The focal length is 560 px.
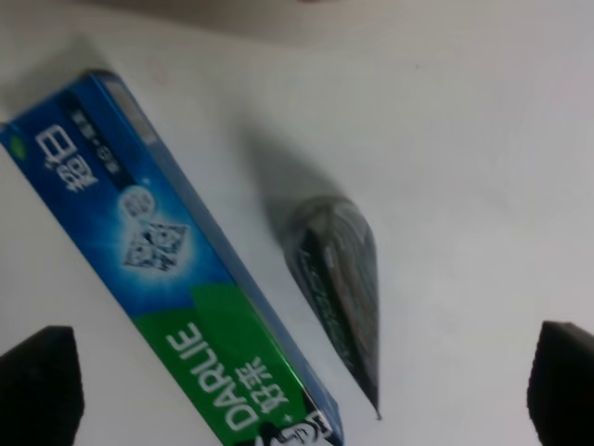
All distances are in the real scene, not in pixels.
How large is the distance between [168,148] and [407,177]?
0.435ft

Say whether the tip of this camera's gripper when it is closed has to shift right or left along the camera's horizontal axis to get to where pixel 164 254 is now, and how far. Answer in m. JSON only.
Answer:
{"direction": "left", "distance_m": 0.069}

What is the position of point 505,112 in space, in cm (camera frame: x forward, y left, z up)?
(30.4, -11.4, 6.1)

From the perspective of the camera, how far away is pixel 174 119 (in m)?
0.30

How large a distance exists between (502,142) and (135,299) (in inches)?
8.33

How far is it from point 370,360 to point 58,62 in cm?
22.0

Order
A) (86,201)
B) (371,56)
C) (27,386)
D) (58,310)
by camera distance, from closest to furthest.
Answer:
(27,386) → (86,201) → (371,56) → (58,310)

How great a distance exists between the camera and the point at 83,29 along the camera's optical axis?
0.29 meters

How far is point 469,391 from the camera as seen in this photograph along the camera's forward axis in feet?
1.13

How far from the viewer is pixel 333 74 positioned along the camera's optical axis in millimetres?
298

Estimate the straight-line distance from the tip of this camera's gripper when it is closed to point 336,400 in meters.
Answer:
0.24

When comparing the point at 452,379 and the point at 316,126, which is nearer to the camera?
the point at 316,126

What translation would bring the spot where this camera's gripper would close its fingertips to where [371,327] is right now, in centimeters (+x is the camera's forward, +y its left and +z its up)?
(10.3, -2.6, -1.0)

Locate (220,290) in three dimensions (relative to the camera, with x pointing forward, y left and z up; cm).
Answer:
(28.2, 3.8, -3.2)

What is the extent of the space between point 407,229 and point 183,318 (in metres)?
0.13

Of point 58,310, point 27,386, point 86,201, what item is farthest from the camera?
point 58,310

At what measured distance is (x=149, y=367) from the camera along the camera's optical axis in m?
0.33

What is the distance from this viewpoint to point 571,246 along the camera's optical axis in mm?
322

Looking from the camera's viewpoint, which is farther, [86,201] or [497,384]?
[497,384]

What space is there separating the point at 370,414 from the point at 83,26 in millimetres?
273

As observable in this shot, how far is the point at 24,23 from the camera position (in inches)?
11.40

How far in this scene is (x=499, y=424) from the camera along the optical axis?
349 millimetres

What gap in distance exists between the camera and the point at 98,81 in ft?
0.85

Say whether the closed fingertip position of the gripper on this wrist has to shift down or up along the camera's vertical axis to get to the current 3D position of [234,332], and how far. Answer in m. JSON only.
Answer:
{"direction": "down", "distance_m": 0.024}

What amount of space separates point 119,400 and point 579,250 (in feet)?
0.93

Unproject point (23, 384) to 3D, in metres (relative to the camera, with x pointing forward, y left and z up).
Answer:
(0.097, 0.047, -0.027)

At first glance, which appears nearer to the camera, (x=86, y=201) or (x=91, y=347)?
(x=86, y=201)
